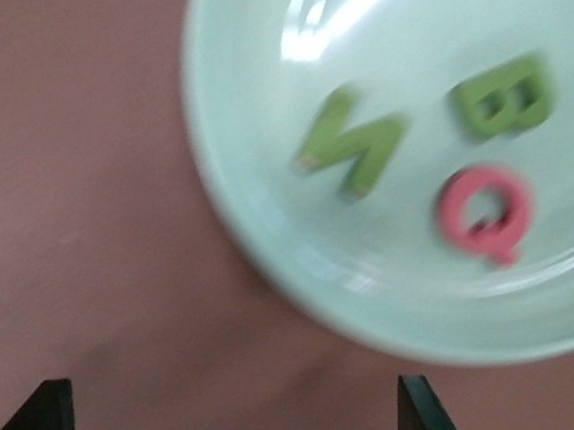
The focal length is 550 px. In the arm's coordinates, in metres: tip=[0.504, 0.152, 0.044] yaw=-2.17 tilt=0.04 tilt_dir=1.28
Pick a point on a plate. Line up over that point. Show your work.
Plate: at (421, 20)
Where the gripper would land: (247, 324)
Offset right in the image ≈ 0.064 m
Offset up in the image ≈ 0.112 m
Image right, in the arm's axes = (cos(yaw), sin(yaw)) = (cos(-2.17), sin(-2.17)) = (-0.564, -0.826)
Image up, in the arm's axes = (-sin(yaw), cos(yaw)) = (0.826, -0.564)
Move = offset right * image right + offset up * image up = 0.064 * (-0.564, -0.826) + 0.112 * (0.826, -0.564) = (0.056, -0.116) m
Goal = tip + move = (0.504, 0.152) + (0.056, -0.116) = (0.560, 0.036) m
Distance to move = sqrt(0.056^2 + (-0.116)^2) = 0.129 m
Already lined up (within 0.02 m)? 0.129 >= 0.02, so no
